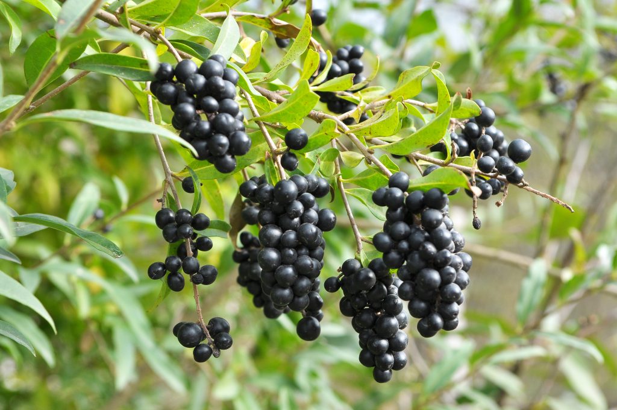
How far away does the cluster of black berries at (287,246) sit from the point where this was shot (cm)? Answer in a sentence.
The cluster of black berries at (287,246) sits 27.4 cm from the camera.
How much is the width of the dense berry bunch at (423,252) (cm)? Answer in a sentence.
The dense berry bunch at (423,252) has a width of 2.5 cm.
i need the depth for the dense berry bunch at (423,252)
Report lengths in cm. Answer in a sentence.
The dense berry bunch at (423,252) has a depth from the camera of 26.5 cm.
Sanity check: how long is the cluster of black berries at (287,246) really (cm)? Answer in a sentence.
The estimate for the length of the cluster of black berries at (287,246) is 5.0 cm.
How wide is the thin twig at (265,134) where the fingers would close on it (cm)? Answer in a sentence.
To fit around the thin twig at (265,134), the fingers should spread 0.2 cm.
